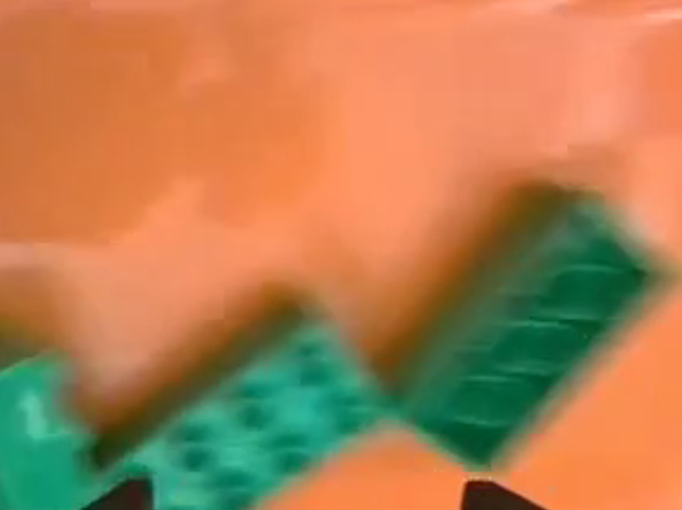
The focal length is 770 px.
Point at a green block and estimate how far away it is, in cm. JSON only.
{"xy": [554, 284], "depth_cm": 20.2}
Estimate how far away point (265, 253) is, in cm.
19.7
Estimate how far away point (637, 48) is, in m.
0.197
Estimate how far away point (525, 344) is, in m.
0.207
